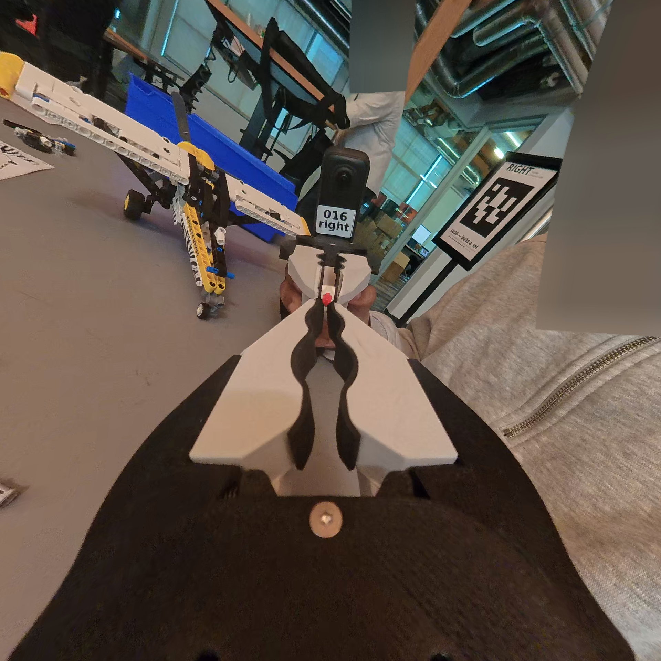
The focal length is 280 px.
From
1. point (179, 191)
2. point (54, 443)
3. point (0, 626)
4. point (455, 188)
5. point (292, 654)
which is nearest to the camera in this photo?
point (292, 654)

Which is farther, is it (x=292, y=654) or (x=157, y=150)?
(x=157, y=150)

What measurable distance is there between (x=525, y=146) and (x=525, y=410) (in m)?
3.440

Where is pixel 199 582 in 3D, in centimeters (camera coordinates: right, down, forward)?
(-2.0, 3.9, 4.3)

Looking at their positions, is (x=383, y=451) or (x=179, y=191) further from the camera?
(x=179, y=191)

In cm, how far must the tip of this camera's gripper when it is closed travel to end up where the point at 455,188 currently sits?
505.6

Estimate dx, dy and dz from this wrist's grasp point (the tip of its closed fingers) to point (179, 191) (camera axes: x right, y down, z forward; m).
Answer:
(-0.157, -0.130, 0.136)

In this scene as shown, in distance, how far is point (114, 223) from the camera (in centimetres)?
29.0

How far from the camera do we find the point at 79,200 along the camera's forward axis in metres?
0.287

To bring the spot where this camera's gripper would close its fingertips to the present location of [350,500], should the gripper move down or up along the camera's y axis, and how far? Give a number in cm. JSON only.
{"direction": "down", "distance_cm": 4.7}

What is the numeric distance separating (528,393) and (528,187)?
0.713 m

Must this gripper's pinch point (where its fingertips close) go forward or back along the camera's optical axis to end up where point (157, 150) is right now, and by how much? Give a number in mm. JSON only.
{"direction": "forward", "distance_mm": 100}

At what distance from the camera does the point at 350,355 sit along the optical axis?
0.099 m

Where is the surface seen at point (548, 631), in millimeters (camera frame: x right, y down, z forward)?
(30, 42, 39)

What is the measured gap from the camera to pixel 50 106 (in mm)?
196

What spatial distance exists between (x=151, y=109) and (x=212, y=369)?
43.8 centimetres

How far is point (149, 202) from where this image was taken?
311mm

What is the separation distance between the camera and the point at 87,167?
349 millimetres

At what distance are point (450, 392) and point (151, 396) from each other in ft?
0.574

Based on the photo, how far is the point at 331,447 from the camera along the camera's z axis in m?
0.229

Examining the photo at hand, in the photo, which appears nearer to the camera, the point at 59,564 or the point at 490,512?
the point at 490,512

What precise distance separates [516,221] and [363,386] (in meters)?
0.805

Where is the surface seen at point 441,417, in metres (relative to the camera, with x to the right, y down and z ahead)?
(0.030, 0.023, 0.074)

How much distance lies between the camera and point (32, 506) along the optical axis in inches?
4.35

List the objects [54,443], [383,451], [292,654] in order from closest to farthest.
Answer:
[292,654] → [383,451] → [54,443]

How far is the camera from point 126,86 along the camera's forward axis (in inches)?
143.74

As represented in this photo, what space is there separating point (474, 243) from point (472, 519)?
2.840 feet
